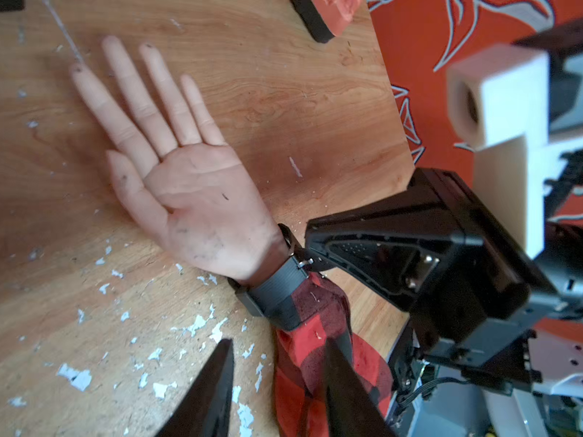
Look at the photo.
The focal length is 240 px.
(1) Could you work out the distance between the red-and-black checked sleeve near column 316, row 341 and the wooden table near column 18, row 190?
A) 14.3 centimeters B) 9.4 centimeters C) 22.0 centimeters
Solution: C
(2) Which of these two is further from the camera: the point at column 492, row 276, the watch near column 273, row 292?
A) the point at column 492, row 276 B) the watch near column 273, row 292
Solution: B
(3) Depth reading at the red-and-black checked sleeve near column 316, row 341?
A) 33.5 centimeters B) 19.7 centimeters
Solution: B
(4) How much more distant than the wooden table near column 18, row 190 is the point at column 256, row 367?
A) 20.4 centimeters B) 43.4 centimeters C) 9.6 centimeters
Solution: C
